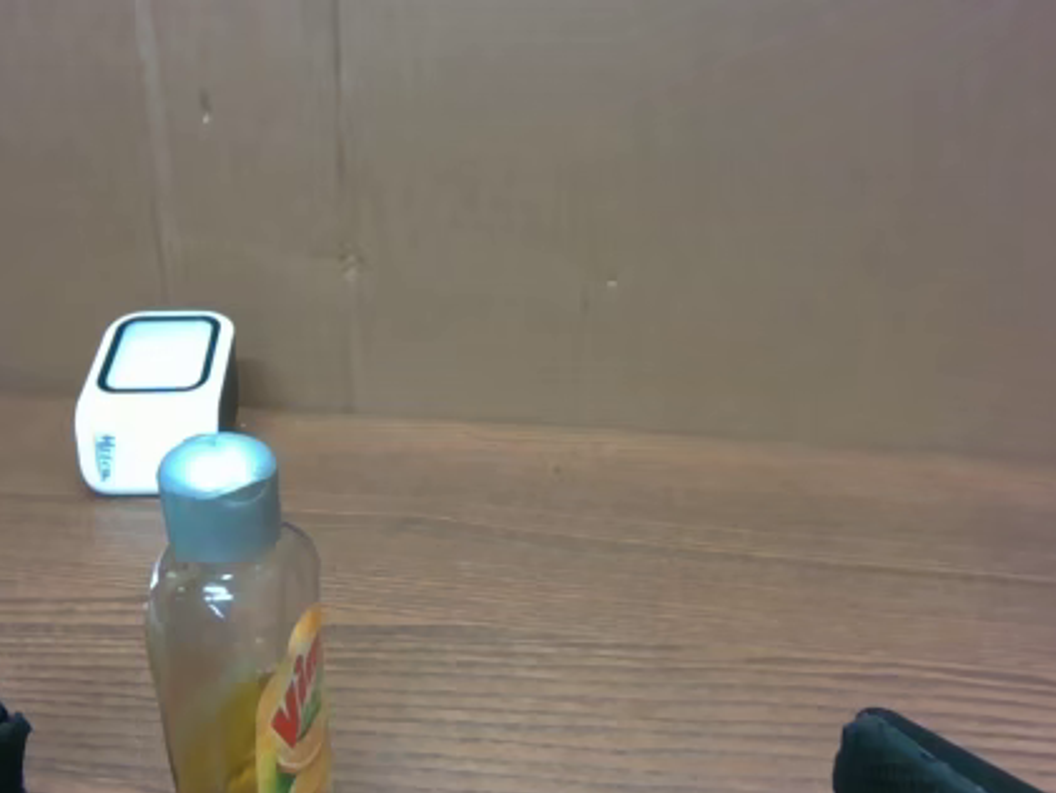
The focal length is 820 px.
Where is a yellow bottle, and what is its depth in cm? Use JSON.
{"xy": [232, 616], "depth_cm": 21.5}
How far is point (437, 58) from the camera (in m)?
0.539
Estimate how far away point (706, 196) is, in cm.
54.9
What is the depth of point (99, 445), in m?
0.508
